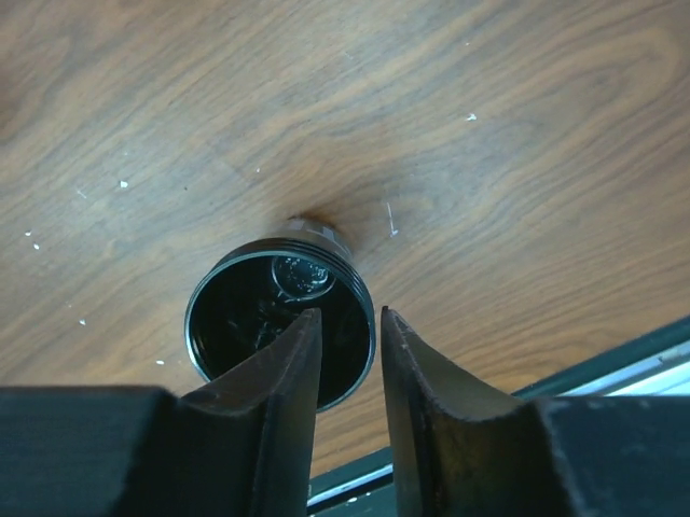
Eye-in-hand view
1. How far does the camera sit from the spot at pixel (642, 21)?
248 mm
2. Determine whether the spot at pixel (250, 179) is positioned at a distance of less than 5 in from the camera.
no
